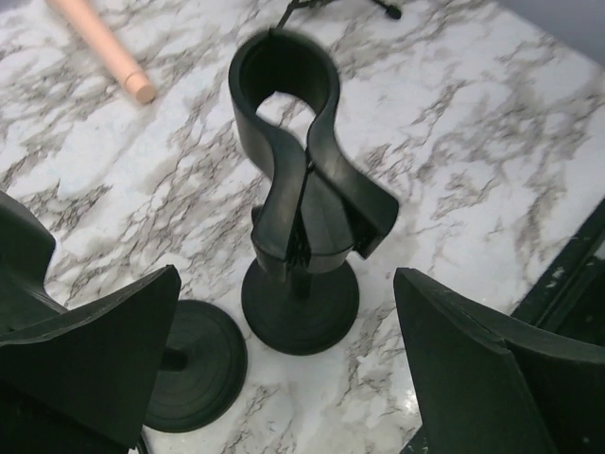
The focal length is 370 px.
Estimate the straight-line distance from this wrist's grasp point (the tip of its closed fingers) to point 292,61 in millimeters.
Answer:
90

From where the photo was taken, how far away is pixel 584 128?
0.44 metres

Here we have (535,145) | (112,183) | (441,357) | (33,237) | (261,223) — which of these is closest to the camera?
(441,357)

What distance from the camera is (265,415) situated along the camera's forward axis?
12.28 inches

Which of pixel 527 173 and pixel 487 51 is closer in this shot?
pixel 527 173

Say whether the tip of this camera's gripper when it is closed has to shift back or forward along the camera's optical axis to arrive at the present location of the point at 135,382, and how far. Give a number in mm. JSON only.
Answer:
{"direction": "back", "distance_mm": 39}

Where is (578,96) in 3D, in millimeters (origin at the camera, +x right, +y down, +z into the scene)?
(340, -167, 455)

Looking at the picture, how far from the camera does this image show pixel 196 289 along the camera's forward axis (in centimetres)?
35.1

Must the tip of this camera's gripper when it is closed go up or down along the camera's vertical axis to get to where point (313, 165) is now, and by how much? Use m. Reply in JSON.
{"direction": "up", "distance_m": 0.042}

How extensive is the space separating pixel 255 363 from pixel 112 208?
0.22 meters

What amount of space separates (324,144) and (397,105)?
34.5 centimetres

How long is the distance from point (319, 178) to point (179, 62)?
0.41 m

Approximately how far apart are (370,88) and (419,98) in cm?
6.1

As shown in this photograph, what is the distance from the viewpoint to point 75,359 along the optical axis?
0.265 feet

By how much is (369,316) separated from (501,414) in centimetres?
27.8

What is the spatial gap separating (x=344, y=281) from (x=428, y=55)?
32.8cm

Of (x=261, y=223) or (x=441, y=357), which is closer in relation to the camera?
(x=441, y=357)

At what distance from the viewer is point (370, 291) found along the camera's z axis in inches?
13.99

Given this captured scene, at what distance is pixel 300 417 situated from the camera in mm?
312

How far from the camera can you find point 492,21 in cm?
50.4

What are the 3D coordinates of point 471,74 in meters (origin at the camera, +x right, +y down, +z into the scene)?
(0.211, -0.199, 0.466)

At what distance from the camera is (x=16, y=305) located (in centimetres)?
12.3

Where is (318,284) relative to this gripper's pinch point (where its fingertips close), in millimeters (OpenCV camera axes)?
(18, 30, 194)

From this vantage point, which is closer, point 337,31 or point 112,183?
point 112,183

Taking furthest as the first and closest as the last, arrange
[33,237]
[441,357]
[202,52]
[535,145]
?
[202,52] > [535,145] > [33,237] > [441,357]

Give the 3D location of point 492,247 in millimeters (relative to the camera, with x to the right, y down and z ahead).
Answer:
(192, 16, 376)

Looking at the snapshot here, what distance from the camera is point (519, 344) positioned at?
7.2 centimetres
